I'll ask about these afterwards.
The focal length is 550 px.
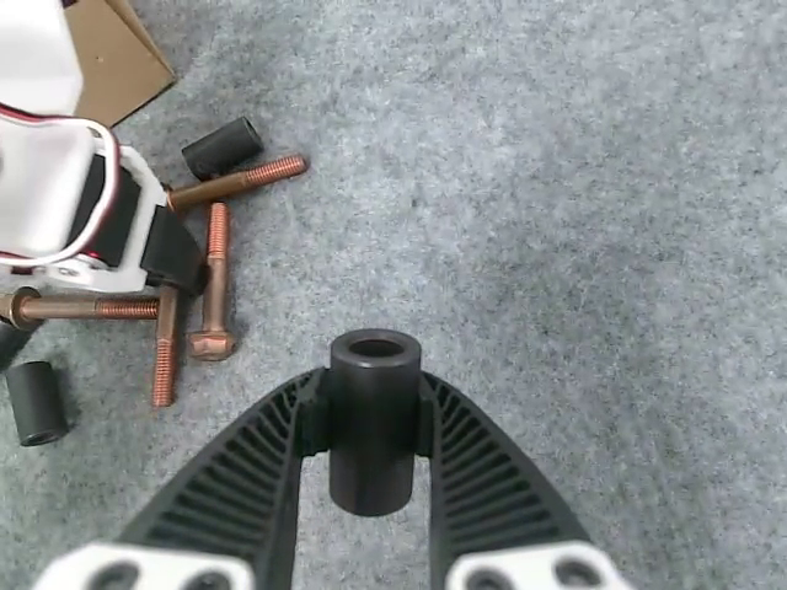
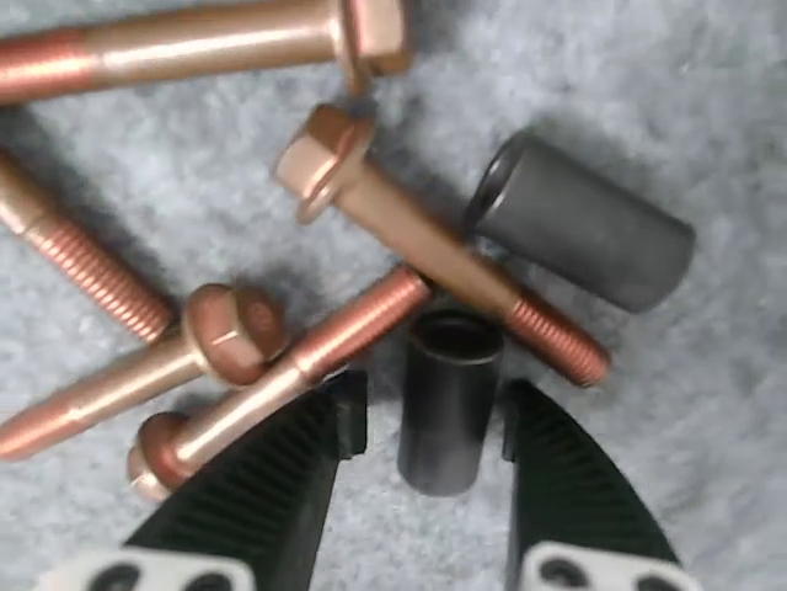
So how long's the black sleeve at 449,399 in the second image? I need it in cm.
3.8 cm
